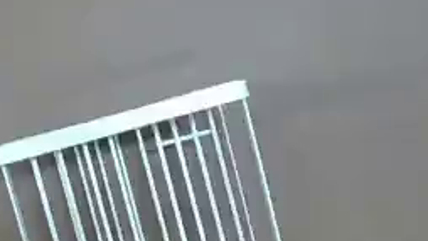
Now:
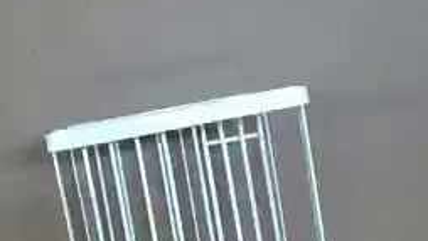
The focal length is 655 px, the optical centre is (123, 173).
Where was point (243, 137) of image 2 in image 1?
[196, 135]
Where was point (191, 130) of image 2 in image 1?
[138, 132]
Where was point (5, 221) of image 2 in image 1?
out of view
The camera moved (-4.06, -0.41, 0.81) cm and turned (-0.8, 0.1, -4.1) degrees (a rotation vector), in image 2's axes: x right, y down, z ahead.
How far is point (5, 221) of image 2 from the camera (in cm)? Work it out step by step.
Match in image 1: out of view, so can't triangulate
Estimated depth ≈ 62.1 cm
